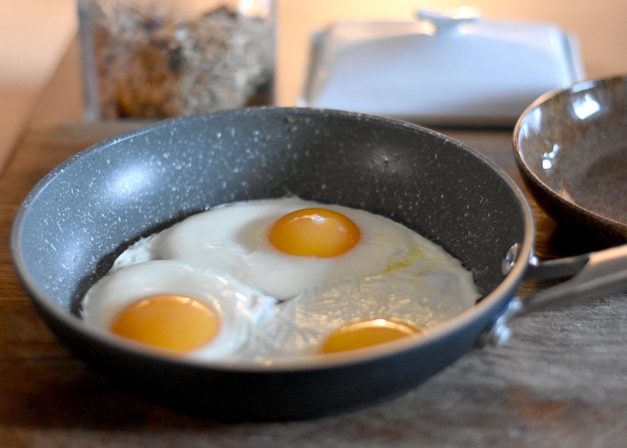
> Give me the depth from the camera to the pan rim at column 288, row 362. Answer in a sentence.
Its depth is about 35.6 centimetres.
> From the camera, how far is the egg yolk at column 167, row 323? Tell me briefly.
Roughly 41.6 centimetres from the viewpoint.
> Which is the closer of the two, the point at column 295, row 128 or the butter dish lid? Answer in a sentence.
Pretty sure it's the point at column 295, row 128.
